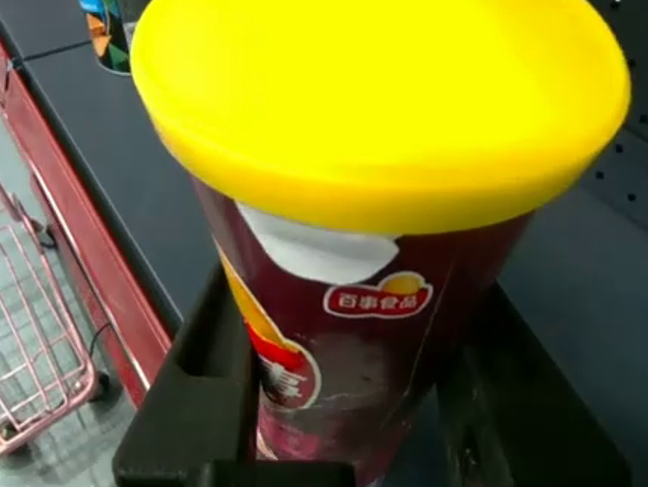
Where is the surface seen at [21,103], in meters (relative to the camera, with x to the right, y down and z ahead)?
(-0.236, -0.110, 0.383)

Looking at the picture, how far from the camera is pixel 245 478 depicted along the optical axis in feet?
0.214

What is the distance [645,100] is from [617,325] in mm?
138

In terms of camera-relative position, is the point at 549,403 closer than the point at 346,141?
No

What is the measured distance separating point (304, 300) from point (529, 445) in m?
0.039

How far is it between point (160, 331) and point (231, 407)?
0.648ft

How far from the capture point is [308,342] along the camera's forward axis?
0.075 metres

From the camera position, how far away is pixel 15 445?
0.996 m

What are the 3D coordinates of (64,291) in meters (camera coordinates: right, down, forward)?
(-0.623, 0.115, 1.179)

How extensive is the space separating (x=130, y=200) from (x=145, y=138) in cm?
6.2

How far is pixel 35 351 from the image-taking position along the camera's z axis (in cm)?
114.1

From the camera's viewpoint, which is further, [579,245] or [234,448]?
[579,245]

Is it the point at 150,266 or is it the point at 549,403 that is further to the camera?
the point at 150,266

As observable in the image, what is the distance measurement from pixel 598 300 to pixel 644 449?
8.5 cm

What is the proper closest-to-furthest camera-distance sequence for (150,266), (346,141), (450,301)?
(346,141)
(450,301)
(150,266)

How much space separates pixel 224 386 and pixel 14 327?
4.234 ft

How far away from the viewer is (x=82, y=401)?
104.3 cm

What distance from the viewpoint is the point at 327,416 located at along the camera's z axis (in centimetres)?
9.4

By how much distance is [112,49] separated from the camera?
0.378 meters

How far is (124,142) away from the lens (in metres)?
0.349

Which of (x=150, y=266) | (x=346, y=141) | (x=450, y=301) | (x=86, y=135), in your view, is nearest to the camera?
(x=346, y=141)

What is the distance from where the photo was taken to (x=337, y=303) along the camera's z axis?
0.217ft

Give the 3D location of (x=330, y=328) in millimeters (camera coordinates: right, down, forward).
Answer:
(1, 12, 71)
